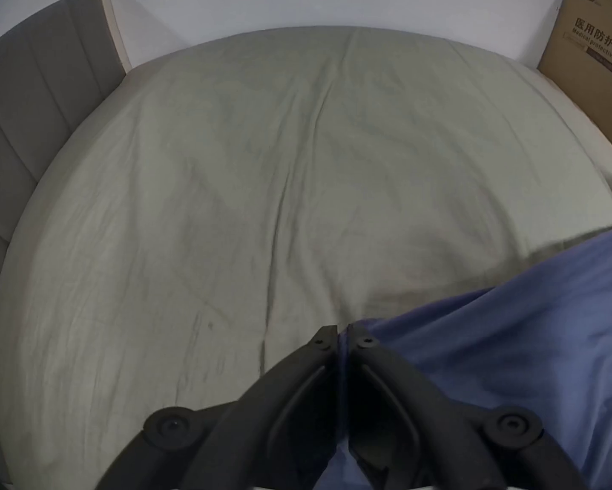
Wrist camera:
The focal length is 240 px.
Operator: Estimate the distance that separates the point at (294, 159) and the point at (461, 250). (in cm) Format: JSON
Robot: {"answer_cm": 16.1}
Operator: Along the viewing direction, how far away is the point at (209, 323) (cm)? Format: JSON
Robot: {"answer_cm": 14.9}
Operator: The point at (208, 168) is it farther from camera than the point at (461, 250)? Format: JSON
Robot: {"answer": true}
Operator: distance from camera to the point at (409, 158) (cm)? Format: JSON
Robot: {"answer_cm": 20.3}
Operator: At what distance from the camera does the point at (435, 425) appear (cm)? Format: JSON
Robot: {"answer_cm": 4.4}
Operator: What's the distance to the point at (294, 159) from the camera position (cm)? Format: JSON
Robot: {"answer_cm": 21.2}
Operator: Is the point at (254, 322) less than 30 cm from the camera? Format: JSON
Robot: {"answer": true}
